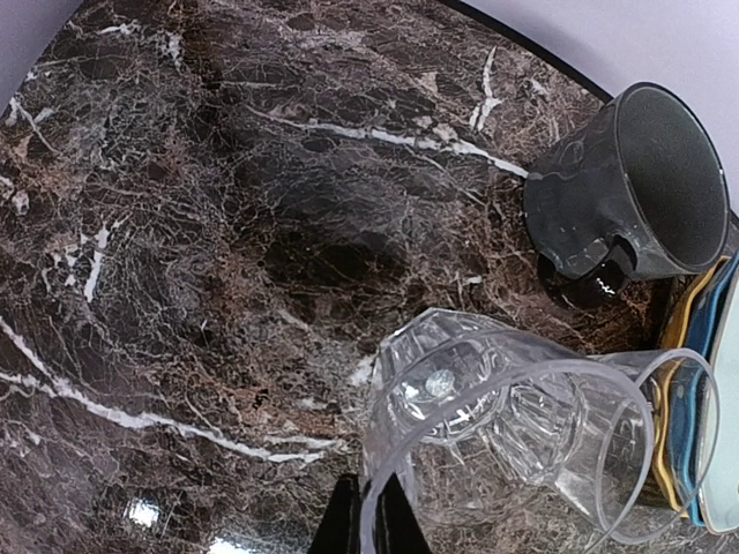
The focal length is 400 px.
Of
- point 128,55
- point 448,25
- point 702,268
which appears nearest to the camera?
point 702,268

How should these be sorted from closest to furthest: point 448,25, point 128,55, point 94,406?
point 94,406 → point 128,55 → point 448,25

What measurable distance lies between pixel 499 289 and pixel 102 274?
210 mm

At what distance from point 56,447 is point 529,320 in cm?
27.4

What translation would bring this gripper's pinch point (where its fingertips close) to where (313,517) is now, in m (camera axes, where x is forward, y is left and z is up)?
(0.086, 0.026, -0.069)

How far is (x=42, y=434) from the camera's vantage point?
15.9cm

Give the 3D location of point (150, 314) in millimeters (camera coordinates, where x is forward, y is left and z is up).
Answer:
(177, 103, -18)

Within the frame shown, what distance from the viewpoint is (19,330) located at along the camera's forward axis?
0.533ft

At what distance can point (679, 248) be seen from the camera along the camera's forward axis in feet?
0.502

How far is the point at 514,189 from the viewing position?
0.213m

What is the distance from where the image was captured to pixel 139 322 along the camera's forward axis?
0.576 ft

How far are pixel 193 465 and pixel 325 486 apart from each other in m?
0.067

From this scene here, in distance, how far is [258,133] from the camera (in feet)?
0.637

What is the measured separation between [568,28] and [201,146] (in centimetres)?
26.5

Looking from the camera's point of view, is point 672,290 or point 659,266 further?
point 672,290

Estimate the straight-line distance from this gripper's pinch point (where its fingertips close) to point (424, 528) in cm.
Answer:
12.7

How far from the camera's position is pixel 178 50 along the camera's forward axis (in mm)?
192

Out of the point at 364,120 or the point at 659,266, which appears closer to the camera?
the point at 659,266

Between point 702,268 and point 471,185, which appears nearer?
point 702,268

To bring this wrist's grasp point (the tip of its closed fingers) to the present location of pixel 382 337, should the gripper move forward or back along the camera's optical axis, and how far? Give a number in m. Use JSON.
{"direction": "forward", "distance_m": 0.101}

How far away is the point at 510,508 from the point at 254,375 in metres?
0.164

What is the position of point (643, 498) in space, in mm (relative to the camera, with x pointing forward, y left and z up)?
(203, -204, -158)

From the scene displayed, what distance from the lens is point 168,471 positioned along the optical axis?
0.556 feet

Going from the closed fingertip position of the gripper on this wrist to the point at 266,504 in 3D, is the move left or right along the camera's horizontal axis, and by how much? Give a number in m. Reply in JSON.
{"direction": "left", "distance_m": 0.050}

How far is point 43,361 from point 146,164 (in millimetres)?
122

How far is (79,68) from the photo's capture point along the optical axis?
0.181m

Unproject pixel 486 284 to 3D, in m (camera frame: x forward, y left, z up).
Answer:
(0.204, -0.068, -0.003)
